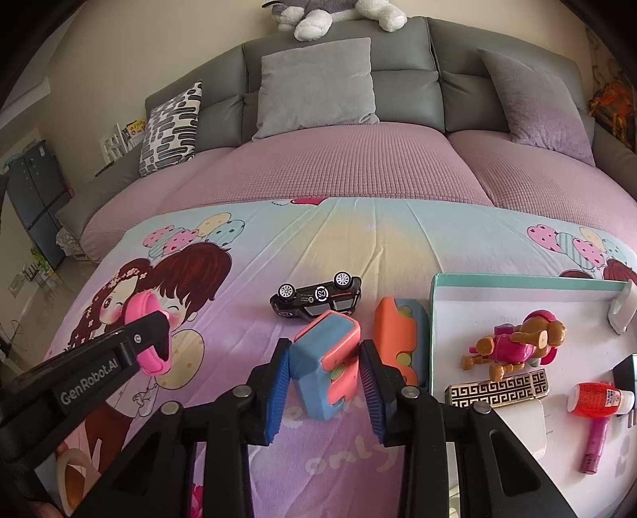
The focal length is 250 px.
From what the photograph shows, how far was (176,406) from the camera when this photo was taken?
64 millimetres

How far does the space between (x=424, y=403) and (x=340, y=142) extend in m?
0.58

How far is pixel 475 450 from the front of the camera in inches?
1.90

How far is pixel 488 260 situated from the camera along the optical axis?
0.20m

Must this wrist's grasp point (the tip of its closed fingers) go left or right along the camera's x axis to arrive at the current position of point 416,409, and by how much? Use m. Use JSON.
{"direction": "right", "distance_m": 0.028}

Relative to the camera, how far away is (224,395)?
0.238 feet

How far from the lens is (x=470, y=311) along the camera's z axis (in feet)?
0.57

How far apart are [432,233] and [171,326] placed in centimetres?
29.9

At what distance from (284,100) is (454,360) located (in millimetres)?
802

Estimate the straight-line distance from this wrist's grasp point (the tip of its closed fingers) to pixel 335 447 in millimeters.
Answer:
73

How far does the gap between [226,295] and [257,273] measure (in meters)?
0.04

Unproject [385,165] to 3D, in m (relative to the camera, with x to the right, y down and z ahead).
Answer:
(0.114, -0.213, 0.403)

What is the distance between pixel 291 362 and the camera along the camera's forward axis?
11.1 cm

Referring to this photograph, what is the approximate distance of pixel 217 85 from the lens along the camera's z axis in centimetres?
75.8

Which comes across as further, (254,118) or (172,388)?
(254,118)

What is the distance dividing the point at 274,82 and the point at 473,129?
690 mm

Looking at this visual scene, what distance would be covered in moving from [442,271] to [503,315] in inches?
2.78

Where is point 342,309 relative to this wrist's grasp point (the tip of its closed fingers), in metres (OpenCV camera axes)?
(0.014, -0.016, 0.056)

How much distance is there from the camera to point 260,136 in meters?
0.68

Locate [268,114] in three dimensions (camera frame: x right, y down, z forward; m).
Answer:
(-0.174, -0.534, 0.639)

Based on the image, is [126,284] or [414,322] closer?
[414,322]

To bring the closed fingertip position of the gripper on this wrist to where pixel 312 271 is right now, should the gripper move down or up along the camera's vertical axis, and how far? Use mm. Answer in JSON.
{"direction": "up", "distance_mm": 46}

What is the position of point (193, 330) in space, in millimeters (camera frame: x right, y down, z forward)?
(-128, 48, 215)

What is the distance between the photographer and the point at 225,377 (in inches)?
7.08

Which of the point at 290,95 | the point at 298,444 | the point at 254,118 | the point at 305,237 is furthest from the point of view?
the point at 254,118

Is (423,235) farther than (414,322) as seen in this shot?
Yes

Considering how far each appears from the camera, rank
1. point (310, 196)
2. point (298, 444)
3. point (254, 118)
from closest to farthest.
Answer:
point (298, 444)
point (310, 196)
point (254, 118)
